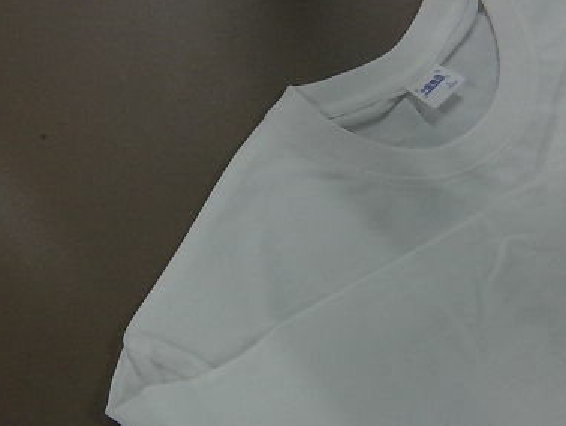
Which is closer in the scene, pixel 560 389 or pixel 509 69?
pixel 560 389

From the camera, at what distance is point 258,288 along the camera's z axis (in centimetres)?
38.0

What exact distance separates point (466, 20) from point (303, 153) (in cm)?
15.1

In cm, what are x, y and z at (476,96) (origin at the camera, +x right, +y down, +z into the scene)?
(12.3, -7.3, 44.5)

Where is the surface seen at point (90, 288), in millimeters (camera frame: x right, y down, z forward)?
(-104, 41, 374)

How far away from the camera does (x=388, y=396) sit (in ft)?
1.18

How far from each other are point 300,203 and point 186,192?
0.07m

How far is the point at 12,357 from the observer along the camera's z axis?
35.6 centimetres

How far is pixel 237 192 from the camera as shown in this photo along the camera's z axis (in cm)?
40.2

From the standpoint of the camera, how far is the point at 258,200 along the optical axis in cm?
40.2

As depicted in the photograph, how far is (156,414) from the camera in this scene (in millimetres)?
347

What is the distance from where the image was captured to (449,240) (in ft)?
1.31

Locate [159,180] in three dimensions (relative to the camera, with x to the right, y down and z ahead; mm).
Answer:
(-72, -19, 404)

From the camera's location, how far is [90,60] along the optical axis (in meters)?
0.43

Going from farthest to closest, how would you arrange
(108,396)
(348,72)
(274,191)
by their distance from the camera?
(348,72), (274,191), (108,396)

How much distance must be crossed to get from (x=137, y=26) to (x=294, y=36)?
0.10m

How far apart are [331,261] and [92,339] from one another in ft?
0.45

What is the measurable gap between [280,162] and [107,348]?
0.474 ft

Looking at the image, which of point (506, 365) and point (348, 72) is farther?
point (348, 72)

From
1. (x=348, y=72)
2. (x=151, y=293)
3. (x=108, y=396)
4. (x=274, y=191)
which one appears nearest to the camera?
(x=108, y=396)

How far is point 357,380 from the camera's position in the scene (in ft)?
1.19

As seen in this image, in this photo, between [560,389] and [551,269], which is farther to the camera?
[551,269]

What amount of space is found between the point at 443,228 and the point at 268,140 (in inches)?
4.53
